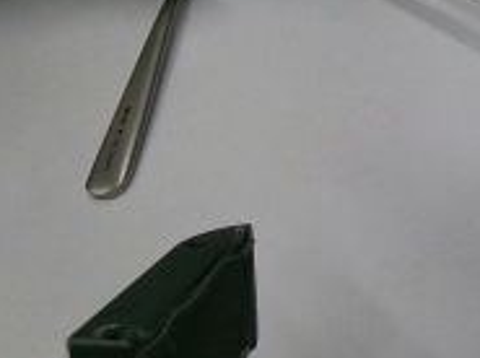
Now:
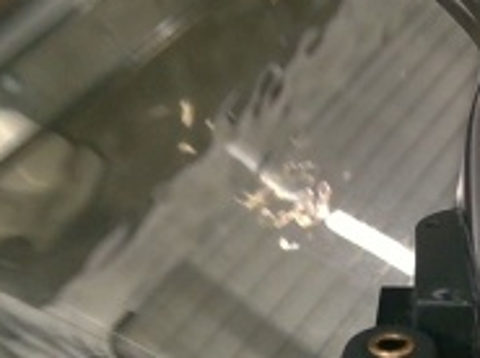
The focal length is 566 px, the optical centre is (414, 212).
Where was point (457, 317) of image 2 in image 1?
on the gripper
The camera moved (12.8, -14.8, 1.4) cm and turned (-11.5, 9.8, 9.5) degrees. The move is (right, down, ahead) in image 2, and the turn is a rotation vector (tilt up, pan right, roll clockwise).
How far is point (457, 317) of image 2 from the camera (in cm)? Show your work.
Match in image 1: it moves with the camera, so can't triangulate
Depth by eye ≈ 7.7 cm
